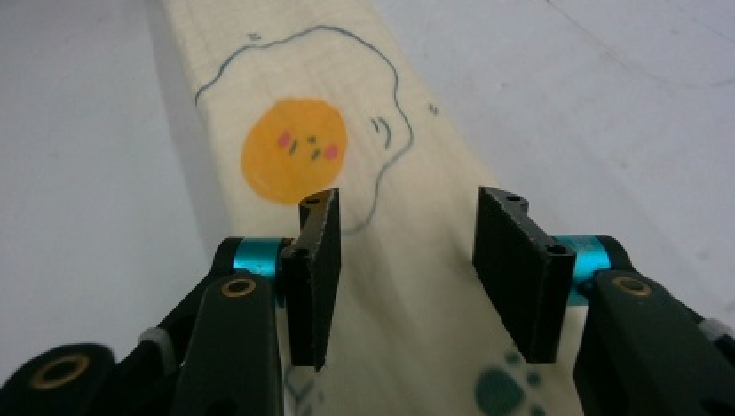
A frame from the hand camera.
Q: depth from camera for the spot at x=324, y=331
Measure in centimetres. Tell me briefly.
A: Looks like 7.6 centimetres.
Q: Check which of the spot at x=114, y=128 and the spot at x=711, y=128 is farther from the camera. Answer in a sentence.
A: The spot at x=114, y=128 lies farther out.
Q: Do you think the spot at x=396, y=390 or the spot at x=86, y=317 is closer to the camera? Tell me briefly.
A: the spot at x=396, y=390
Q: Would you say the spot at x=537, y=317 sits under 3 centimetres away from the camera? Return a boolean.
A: False
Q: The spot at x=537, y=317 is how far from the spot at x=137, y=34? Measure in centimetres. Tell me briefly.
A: Just about 21.7 centimetres.
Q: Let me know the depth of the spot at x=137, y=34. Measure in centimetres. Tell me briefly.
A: Roughly 19.1 centimetres from the viewpoint.
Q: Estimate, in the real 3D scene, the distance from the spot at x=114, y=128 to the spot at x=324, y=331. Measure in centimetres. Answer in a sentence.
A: My estimate is 14.6 centimetres.
